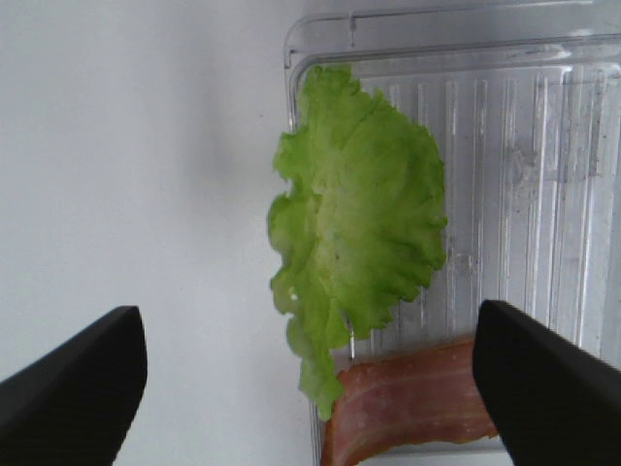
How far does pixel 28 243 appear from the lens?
20.7 centimetres

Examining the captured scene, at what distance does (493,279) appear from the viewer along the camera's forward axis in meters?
0.208

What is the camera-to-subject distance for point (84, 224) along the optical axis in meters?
0.205

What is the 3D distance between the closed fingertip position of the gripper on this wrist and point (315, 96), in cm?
7.5

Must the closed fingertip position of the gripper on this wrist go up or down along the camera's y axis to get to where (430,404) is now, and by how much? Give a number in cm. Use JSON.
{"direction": "down", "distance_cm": 5.4}

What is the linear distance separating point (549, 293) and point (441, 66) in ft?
0.355

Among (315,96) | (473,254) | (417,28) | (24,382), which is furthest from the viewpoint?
(473,254)

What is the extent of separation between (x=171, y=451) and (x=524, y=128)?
215 millimetres

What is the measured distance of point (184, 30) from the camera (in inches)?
7.33

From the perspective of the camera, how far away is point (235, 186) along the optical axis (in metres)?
0.200

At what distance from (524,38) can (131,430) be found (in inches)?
9.51

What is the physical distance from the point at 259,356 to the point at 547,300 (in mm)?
129

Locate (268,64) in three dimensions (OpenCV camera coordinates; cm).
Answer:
(-1.6, -5.8, 18.9)

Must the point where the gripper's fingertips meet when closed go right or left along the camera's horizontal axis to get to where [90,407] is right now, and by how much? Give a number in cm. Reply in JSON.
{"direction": "left", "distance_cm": 4.2}

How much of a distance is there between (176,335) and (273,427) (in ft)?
0.209

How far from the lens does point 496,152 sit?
19.6 cm

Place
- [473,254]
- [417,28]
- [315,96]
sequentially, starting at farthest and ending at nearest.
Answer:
[473,254]
[417,28]
[315,96]

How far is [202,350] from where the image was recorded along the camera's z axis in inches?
8.59

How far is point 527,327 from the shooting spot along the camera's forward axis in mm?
101

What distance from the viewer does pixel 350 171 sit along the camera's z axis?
176 millimetres

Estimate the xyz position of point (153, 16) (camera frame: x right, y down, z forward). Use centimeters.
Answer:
(-5.9, -7.5, 18.5)

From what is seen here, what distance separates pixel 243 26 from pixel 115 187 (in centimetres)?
8.4

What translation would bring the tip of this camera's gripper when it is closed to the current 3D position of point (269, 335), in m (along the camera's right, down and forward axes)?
(-0.018, 0.024, 0.095)

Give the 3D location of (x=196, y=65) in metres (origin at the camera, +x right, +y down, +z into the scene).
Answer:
(-0.044, -0.058, 0.189)

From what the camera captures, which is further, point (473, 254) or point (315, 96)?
point (473, 254)

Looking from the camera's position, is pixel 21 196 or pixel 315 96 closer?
pixel 315 96
